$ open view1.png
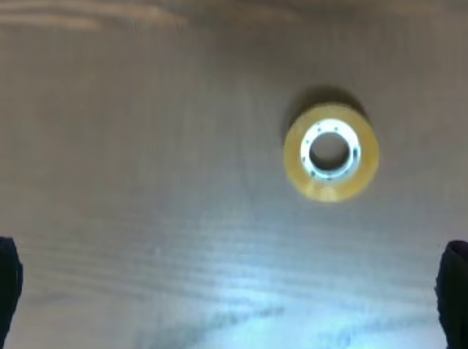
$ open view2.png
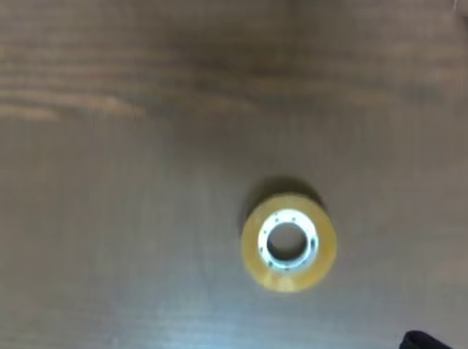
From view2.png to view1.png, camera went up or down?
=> down
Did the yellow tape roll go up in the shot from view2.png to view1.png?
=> yes
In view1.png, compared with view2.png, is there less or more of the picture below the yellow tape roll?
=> more
